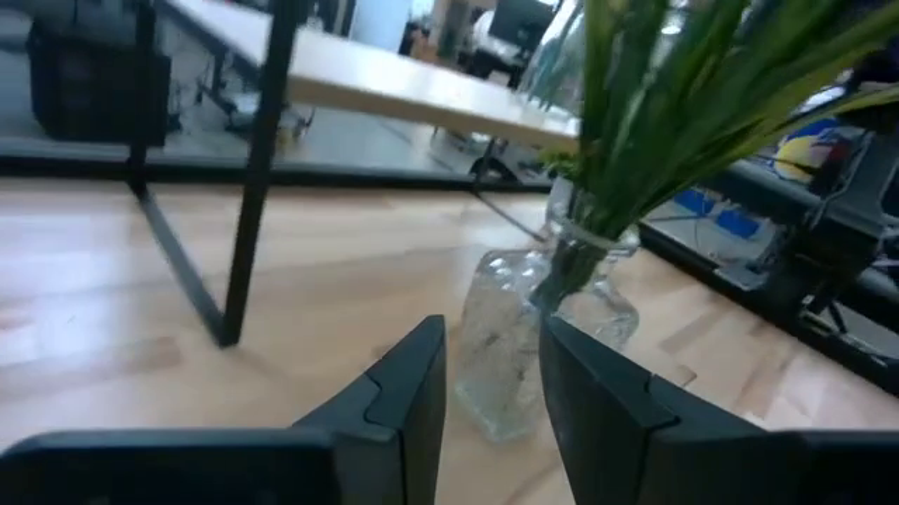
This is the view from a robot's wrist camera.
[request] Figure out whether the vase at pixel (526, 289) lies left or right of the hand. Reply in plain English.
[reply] With the gripper as reference, the vase at pixel (526, 289) sits to the right.
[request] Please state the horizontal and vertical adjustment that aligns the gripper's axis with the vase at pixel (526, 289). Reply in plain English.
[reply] To center the vase at pixel (526, 289) on the tool axis, the gripper moves 0.9 in right and 1.3 in down.
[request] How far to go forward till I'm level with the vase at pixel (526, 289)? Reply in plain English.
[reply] The fingertips would draw even with the vase at pixel (526, 289) after a forward move of 4.0 in.
